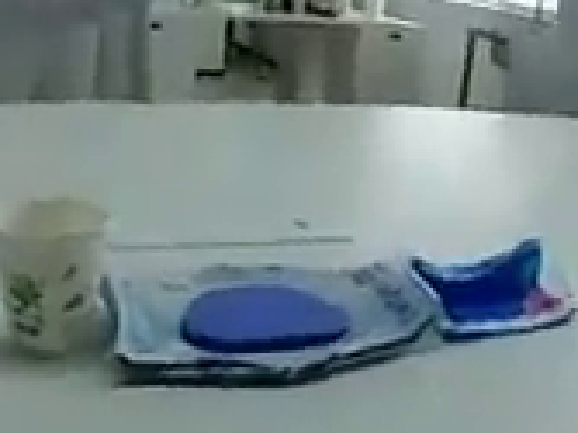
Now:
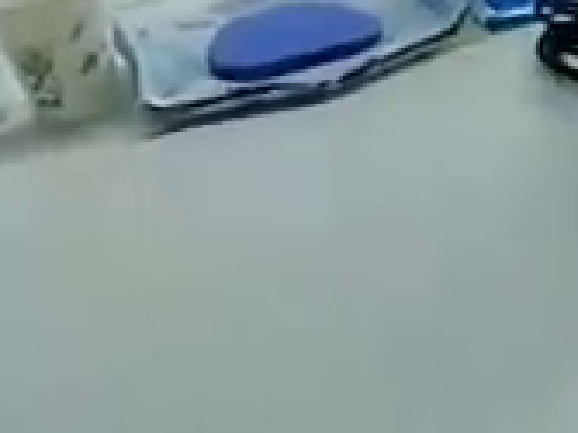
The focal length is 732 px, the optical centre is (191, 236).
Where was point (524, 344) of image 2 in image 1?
out of view
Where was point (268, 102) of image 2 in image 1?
[231, 377]
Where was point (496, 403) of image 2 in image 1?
out of view
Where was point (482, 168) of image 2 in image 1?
out of view
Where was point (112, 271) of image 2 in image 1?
out of view
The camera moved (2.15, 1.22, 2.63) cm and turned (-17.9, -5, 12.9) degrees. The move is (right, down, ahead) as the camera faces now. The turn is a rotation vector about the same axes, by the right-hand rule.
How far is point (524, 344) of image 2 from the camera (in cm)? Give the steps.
Match in image 1: out of view, so can't triangulate
Depth ≈ 23.7 cm
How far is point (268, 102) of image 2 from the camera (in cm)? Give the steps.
Match in image 1: (231, 377)
Lens distortion: small
Without the rotation = (231, 377) rotated by (17.9, 5, -12.9) degrees = (300, 128)
Parallax in x = 300 - 268 = 32 px
Pixels from centre = 300 - 191 = 109 px
Depth = (focal length × move right - pixels from centre × move ahead) / parallax = (732 × 2.15 - 109 × 2.63) / 32 = (1573.8 - 286.67) / 32 = 1287.13 / 32 = 40.2 cm
